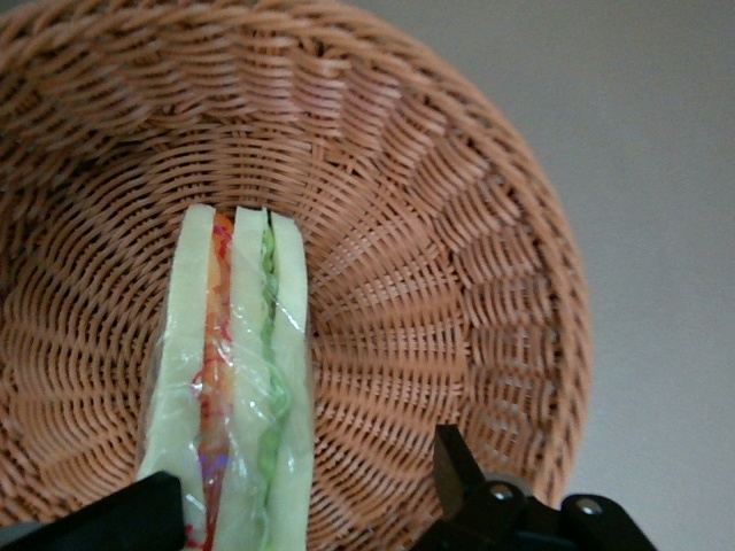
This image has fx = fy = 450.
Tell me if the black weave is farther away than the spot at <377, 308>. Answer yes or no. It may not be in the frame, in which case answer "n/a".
n/a
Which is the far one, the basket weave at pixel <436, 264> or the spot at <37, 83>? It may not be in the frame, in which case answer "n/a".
For the basket weave at pixel <436, 264> versus the spot at <37, 83>, the deeper object is the basket weave at pixel <436, 264>.
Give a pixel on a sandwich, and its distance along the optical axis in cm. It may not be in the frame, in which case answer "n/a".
<237, 379>, 13.8 centimetres
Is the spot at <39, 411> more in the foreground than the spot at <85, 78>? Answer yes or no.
No
